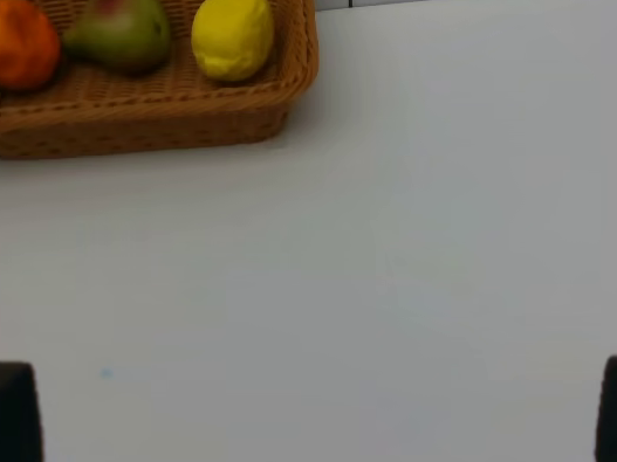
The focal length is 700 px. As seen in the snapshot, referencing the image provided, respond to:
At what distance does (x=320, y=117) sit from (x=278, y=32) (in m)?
0.095

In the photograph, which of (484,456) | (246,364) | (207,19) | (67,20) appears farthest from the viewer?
(67,20)

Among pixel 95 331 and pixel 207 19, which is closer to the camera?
pixel 95 331

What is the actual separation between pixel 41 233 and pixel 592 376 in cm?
37.4

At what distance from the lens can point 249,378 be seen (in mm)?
417

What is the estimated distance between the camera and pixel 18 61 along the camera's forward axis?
54.7 cm

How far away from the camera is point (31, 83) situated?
1.877ft

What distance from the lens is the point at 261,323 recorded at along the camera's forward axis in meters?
0.442

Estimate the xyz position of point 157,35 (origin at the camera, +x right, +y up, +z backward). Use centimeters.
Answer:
(-12.2, 15.8, -56.9)

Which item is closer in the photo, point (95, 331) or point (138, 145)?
point (95, 331)

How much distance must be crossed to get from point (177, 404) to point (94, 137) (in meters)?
0.222

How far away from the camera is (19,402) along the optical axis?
0.363 ft

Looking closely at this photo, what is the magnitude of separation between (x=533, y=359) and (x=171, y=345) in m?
0.215

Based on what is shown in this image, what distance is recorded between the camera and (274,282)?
0.462 metres

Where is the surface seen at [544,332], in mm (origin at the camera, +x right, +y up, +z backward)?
(139, -60, -422)

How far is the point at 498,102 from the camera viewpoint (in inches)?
22.14

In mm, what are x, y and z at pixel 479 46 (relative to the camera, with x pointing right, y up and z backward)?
(148, 160, -613)

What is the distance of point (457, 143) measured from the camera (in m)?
0.534

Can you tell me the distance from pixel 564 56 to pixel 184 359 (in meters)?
0.400

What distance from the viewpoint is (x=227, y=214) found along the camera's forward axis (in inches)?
19.89

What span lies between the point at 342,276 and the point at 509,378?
12.0 centimetres

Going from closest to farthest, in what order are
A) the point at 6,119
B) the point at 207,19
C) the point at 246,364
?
the point at 246,364 → the point at 6,119 → the point at 207,19
